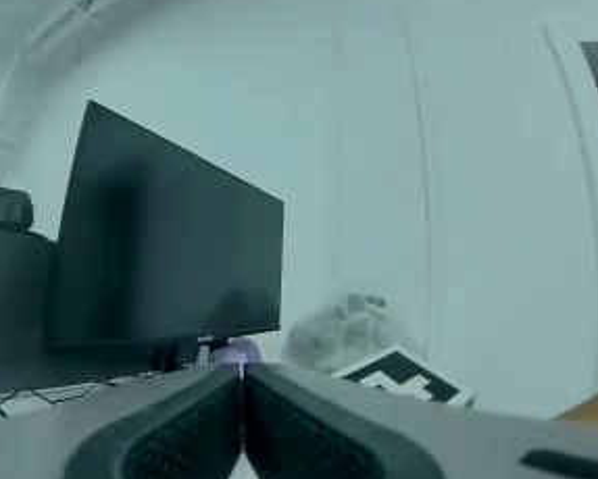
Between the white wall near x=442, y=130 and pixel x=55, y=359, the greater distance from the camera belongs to the white wall near x=442, y=130.
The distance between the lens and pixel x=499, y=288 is 87 centimeters.
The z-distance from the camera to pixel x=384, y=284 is 99 centimeters.
